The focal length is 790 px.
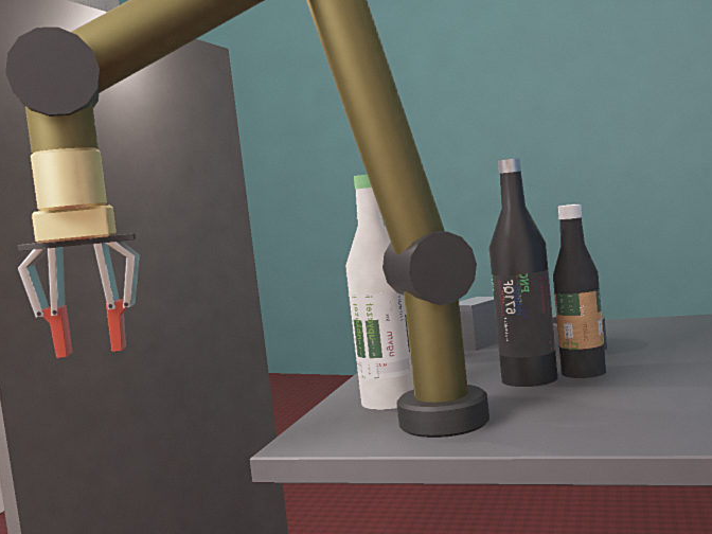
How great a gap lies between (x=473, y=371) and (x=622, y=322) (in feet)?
1.26

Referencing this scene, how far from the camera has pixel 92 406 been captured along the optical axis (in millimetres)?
1133

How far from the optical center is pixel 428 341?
2.913ft

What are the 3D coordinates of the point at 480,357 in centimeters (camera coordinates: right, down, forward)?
(19.7, 14.3, 125.0)

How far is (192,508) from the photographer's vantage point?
1.36 m

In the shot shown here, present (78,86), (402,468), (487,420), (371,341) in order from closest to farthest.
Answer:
(78,86) < (402,468) < (487,420) < (371,341)

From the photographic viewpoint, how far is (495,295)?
1.06 m

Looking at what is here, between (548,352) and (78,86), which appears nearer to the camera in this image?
(78,86)

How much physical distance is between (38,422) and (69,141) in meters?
0.44

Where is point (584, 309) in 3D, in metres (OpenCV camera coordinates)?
(0.304, 0.057, 1.047)

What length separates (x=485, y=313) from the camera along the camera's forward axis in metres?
1.32

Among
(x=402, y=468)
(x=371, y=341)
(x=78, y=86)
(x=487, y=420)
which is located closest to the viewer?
(x=78, y=86)

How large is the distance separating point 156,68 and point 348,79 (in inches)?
24.54

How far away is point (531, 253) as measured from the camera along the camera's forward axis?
1030 millimetres

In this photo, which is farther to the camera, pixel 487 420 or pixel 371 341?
pixel 371 341

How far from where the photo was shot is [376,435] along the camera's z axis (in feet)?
2.99

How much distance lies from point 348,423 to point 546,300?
30.9cm

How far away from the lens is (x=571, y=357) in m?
1.06

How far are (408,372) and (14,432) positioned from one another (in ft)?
1.63

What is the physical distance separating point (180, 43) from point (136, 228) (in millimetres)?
520

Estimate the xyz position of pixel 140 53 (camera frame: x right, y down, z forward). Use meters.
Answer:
(-0.211, -0.209, 0.780)

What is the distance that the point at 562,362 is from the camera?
108.0 cm
